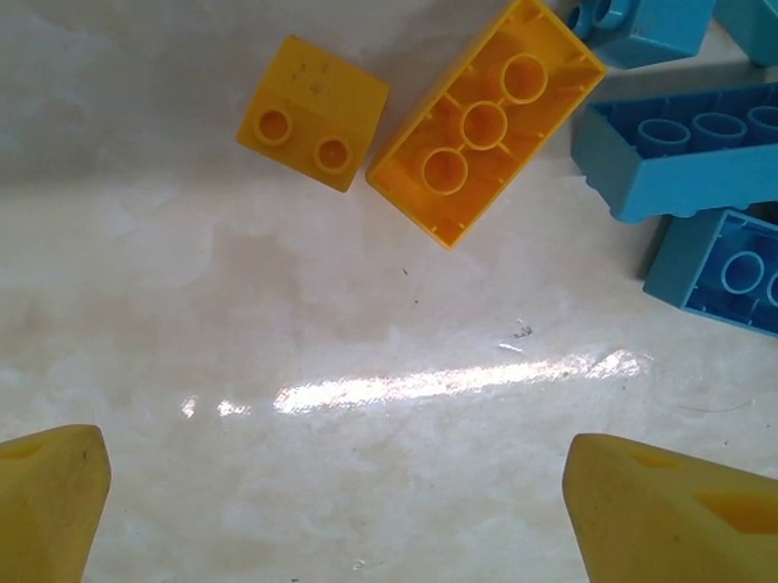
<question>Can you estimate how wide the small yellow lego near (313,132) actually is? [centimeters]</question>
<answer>3.1 cm</answer>
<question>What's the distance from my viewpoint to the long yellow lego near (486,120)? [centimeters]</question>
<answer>14.7 cm</answer>
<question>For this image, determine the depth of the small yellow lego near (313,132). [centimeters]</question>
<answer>13.4 cm</answer>
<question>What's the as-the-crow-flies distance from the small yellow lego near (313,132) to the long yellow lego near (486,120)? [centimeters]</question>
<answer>4.9 cm</answer>
